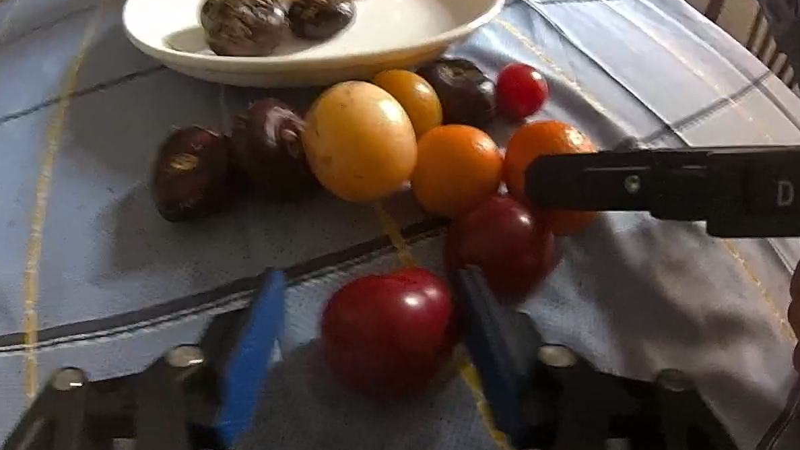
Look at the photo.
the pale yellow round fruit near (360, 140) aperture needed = 3.8 cm
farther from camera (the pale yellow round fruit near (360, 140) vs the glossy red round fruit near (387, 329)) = The pale yellow round fruit
